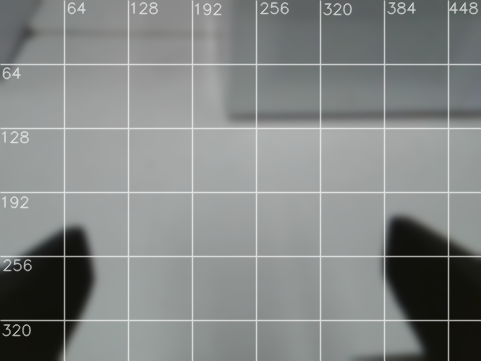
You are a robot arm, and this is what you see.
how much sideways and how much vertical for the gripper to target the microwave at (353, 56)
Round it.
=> right by 6 inches; up by 1 inch
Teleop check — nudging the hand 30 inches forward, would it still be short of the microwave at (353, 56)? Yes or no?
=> no
